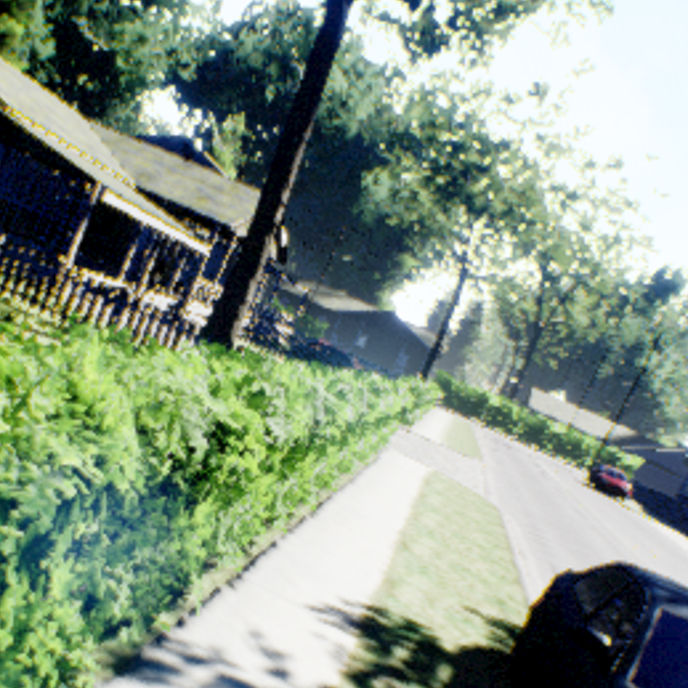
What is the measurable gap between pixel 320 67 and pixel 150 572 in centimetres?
1605

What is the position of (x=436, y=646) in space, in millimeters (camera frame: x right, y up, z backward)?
(844, -2866, -7808)

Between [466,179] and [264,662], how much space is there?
56068mm

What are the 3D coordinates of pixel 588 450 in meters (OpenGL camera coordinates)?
(22.30, -10.50, -82.01)

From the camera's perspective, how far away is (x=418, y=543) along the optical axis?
12251mm

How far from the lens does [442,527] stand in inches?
573

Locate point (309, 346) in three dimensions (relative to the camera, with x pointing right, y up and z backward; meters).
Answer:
(-2.10, -0.40, -46.23)

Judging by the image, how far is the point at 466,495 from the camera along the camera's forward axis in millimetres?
20599

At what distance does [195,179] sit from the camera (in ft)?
125

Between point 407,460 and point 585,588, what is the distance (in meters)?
15.0

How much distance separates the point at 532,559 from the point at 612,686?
11320 mm

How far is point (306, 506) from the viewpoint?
1131 centimetres

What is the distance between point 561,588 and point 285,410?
3333mm

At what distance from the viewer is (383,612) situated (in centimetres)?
812

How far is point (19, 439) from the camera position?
277cm

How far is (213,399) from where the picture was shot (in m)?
4.42

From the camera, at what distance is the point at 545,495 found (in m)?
32.6
